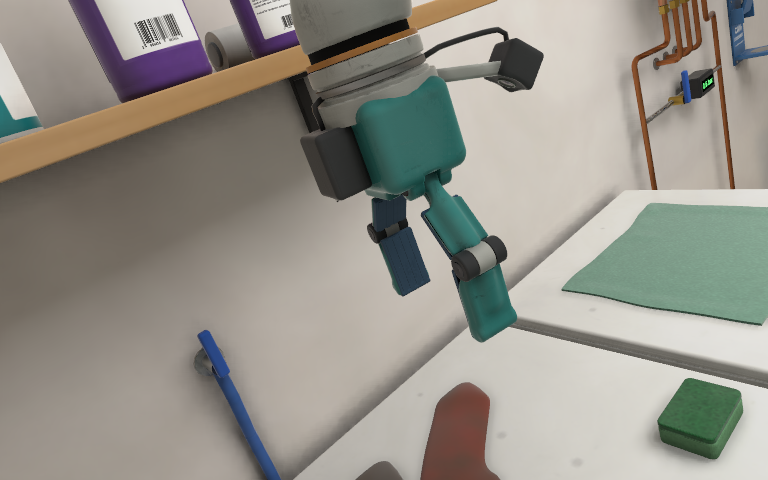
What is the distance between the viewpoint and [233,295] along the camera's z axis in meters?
0.768

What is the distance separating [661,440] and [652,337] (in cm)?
21.9

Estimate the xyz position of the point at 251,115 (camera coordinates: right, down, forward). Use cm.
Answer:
(-19.2, -18.1, 76.7)

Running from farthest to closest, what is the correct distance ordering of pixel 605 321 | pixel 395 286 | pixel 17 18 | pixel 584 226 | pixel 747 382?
pixel 584 226, pixel 605 321, pixel 747 382, pixel 17 18, pixel 395 286

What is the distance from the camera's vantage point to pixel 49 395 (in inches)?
24.88

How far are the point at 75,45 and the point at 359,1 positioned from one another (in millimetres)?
533

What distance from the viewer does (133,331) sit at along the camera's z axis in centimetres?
68.6

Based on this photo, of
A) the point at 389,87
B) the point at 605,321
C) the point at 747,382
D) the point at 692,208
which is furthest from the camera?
the point at 692,208

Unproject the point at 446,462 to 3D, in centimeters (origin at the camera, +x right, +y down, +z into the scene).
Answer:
(8.6, 30.6, 72.8)

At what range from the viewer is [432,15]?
24.67 inches

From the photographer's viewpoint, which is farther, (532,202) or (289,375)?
(532,202)

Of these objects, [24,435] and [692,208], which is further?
[692,208]

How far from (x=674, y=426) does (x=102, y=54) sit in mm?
724

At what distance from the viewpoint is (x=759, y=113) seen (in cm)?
208.2

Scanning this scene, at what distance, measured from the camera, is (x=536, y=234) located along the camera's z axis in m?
1.218

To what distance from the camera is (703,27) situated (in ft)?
5.601

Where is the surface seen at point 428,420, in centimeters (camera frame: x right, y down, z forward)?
(7.0, 28.4, 83.2)

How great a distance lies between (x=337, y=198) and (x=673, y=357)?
2.374ft

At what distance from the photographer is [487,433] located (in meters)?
0.765

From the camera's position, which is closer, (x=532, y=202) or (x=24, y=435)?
(x=24, y=435)

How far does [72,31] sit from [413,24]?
1.315 feet

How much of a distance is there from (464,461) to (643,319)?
0.400 metres

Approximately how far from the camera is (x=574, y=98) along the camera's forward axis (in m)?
1.278
